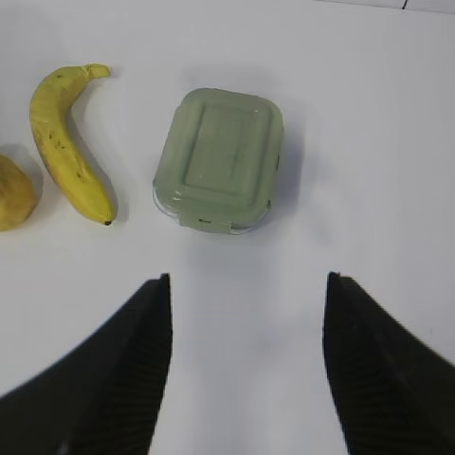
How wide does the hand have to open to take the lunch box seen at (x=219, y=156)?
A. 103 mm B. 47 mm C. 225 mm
A
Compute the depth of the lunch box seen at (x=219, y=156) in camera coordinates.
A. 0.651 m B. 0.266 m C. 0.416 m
C
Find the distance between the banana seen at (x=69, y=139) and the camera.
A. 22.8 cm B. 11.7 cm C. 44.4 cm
C
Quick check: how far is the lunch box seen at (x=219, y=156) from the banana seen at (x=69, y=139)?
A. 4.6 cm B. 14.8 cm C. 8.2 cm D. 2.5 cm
B
